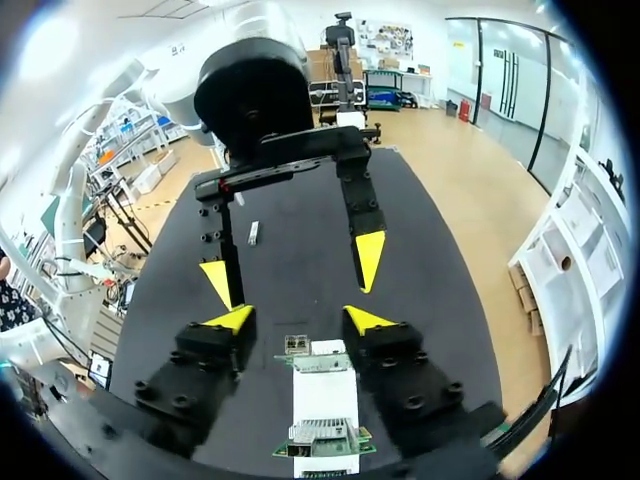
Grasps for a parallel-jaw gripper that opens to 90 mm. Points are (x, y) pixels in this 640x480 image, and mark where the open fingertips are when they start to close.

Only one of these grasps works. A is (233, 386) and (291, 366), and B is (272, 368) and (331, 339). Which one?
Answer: B

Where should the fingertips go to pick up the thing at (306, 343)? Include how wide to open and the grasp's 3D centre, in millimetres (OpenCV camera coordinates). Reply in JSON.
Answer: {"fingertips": [[297, 332], [306, 374]], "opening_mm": 36, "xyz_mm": [-4, 94, 146]}

